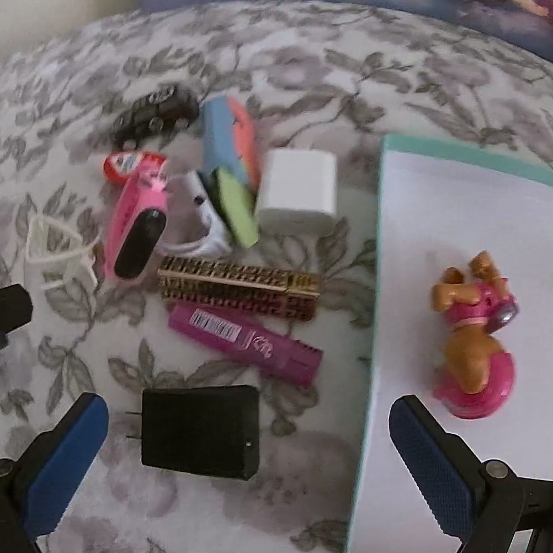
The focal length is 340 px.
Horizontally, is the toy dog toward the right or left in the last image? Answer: right
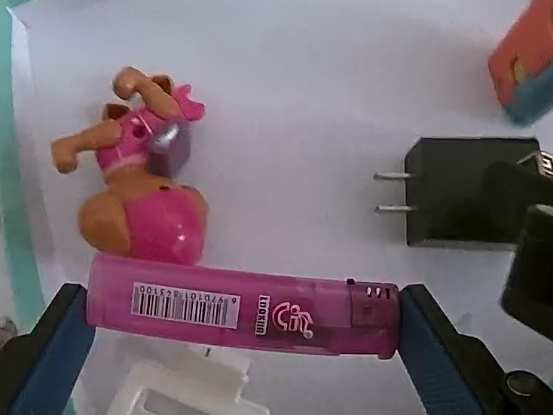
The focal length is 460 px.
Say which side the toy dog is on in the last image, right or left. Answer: left
